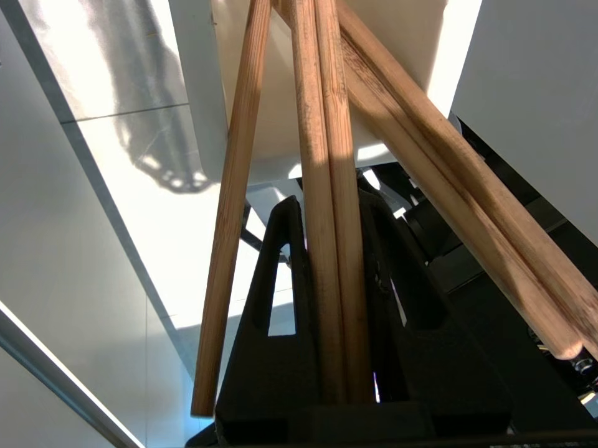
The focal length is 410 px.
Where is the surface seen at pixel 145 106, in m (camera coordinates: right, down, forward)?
(-0.266, -0.203, 0.692)

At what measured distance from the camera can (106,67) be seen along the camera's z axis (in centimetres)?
63.4

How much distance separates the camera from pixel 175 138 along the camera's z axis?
0.74m

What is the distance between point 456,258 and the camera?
1.152 feet

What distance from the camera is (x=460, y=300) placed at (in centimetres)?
31.6

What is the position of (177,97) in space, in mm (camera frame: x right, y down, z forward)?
(-212, -220, 697)

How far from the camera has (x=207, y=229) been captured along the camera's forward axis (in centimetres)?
91.5

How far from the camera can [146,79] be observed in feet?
2.17

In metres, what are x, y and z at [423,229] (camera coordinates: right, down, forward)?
(0.128, 0.005, 0.417)

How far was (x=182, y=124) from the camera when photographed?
28.86 inches

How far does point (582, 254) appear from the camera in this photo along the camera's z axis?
0.28 meters

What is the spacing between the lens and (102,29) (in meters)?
0.60
